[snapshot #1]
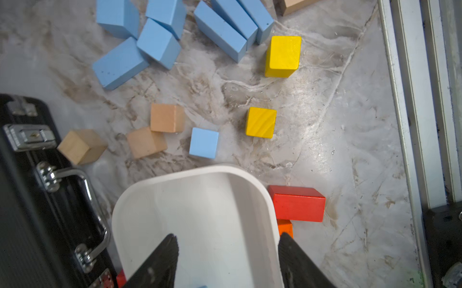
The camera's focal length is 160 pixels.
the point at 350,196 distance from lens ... 21 cm
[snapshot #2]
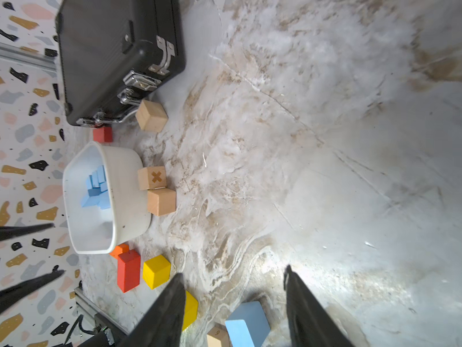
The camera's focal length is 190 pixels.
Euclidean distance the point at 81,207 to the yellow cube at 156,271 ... 28 cm
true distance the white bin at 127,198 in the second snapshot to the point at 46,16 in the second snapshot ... 58 cm
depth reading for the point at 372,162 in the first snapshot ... 21 cm
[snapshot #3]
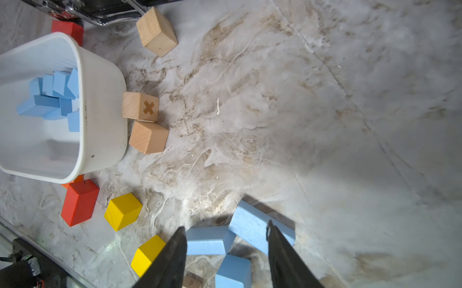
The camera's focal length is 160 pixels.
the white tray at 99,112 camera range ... 19 cm
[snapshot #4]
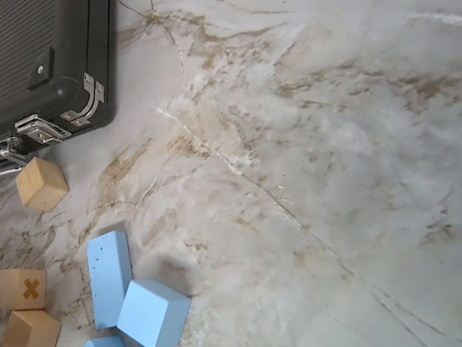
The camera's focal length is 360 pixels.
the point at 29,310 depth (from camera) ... 26 cm
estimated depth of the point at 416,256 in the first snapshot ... 22 cm
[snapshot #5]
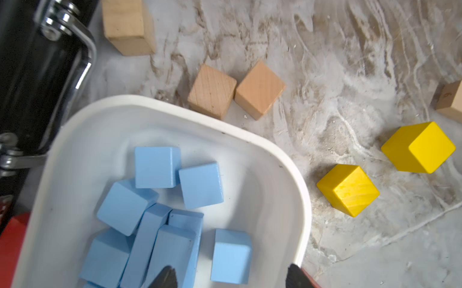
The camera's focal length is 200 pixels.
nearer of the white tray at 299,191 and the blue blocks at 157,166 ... the white tray
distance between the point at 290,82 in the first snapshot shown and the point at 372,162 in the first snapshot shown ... 14 cm
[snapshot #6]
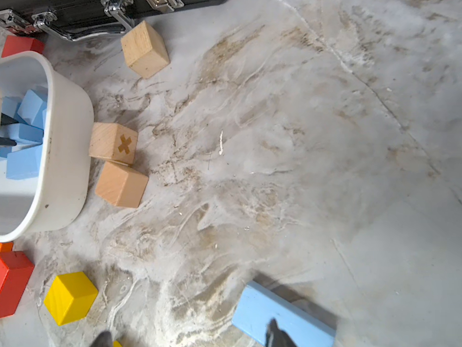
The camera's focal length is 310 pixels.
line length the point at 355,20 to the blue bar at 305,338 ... 20 cm
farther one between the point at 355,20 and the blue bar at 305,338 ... the point at 355,20
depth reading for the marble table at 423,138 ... 20 cm
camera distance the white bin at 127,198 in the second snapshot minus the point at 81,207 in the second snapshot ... -15 cm
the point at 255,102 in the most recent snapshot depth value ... 25 cm
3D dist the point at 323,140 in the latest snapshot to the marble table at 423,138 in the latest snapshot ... 6 cm
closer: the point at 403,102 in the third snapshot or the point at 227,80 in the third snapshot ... the point at 403,102 in the third snapshot
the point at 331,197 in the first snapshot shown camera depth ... 21 cm
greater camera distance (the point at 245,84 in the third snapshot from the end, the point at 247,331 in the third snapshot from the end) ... the point at 245,84 in the third snapshot from the end
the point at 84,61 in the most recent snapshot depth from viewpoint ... 33 cm
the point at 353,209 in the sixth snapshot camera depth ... 21 cm
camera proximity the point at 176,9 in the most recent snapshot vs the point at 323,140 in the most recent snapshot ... the point at 323,140 in the most recent snapshot
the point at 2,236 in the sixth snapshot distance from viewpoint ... 24 cm
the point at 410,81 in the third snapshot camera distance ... 13 cm
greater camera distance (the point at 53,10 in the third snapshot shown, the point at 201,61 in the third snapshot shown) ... the point at 53,10 in the third snapshot shown
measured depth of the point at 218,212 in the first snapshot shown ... 22 cm
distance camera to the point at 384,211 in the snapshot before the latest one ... 19 cm
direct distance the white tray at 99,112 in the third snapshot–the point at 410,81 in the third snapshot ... 30 cm
